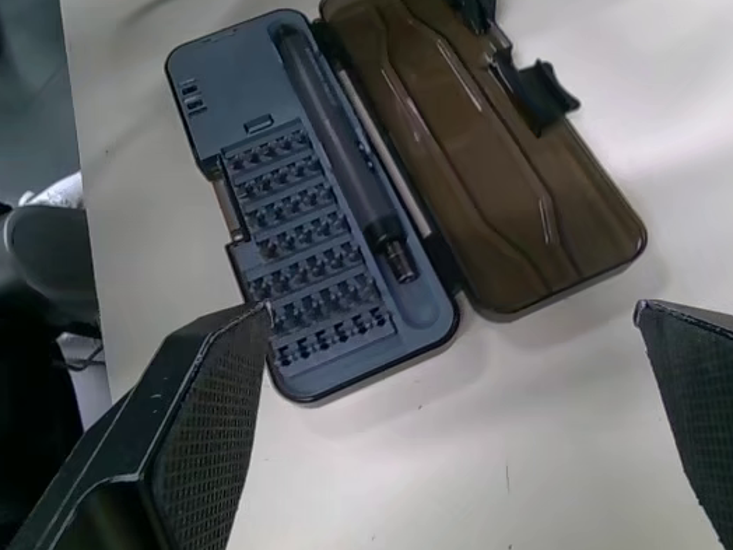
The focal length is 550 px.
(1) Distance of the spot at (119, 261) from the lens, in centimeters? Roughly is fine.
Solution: 26 centimeters.
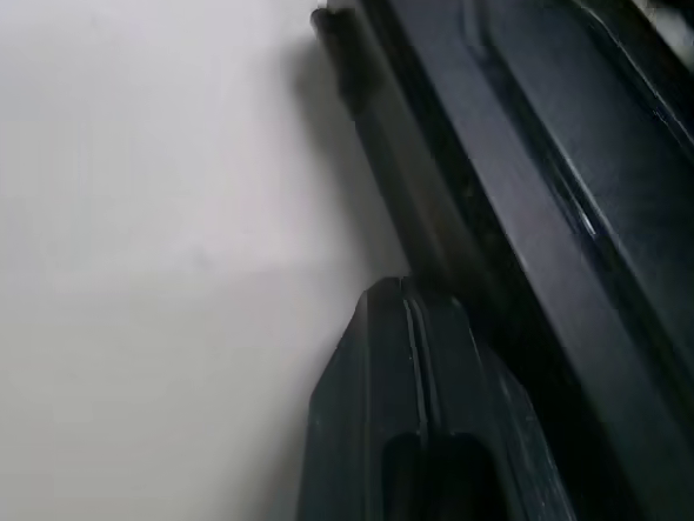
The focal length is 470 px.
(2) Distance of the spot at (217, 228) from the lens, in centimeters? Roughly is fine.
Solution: 10 centimeters.
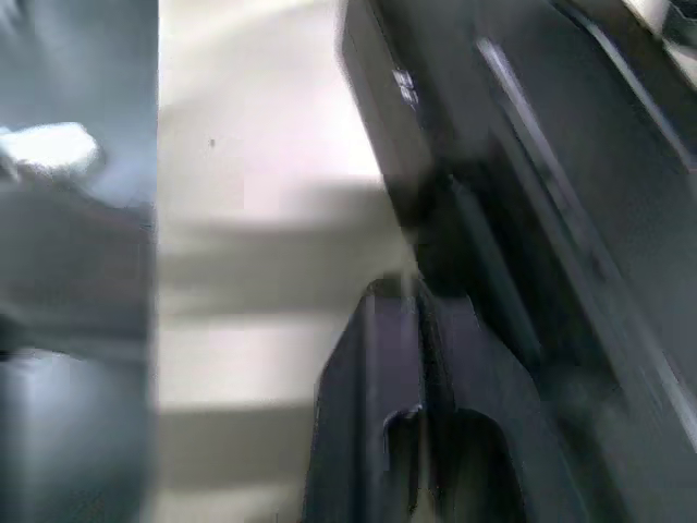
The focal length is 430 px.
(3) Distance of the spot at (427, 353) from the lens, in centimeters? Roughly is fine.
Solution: 7 centimeters.
